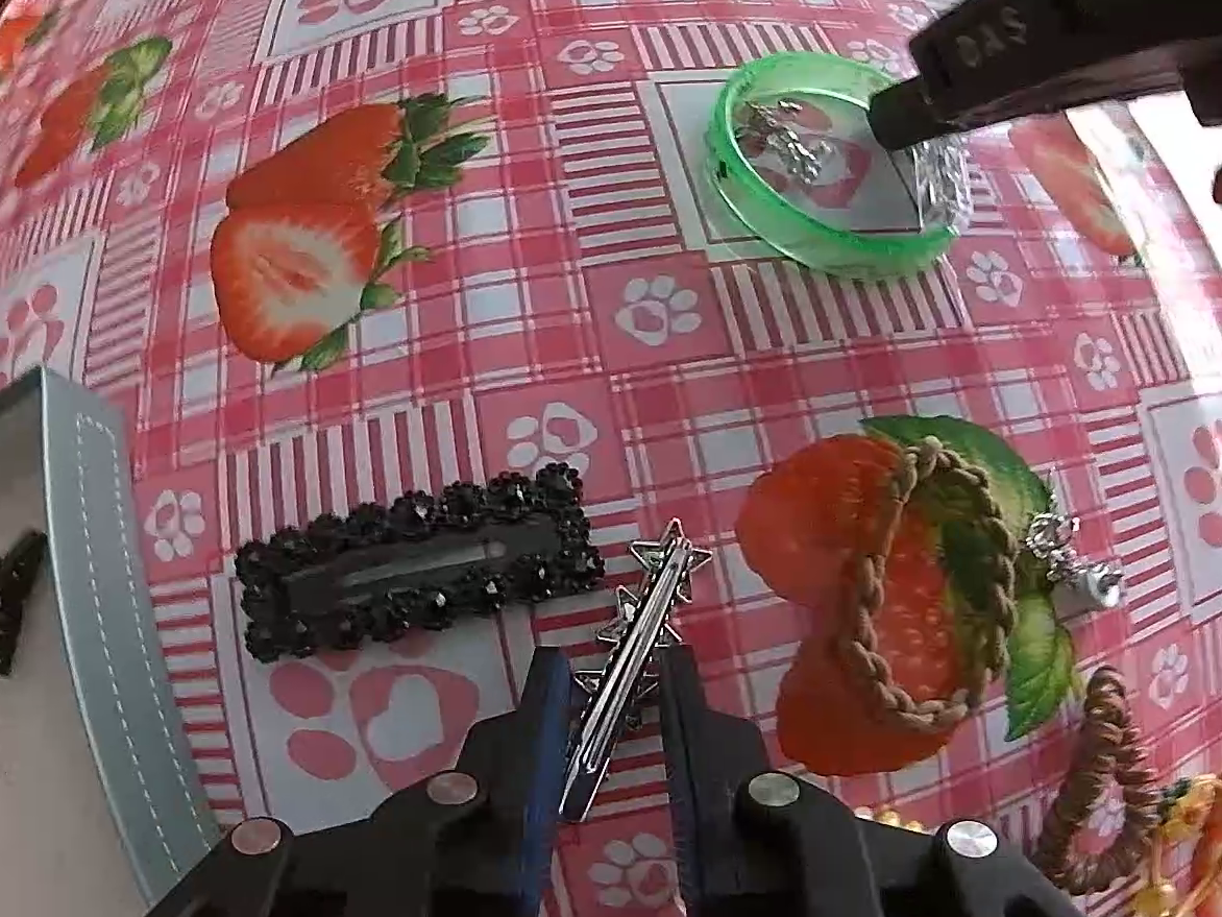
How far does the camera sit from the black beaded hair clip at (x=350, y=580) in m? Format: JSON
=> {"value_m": 0.125}
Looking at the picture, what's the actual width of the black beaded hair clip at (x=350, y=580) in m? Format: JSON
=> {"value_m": 0.028}
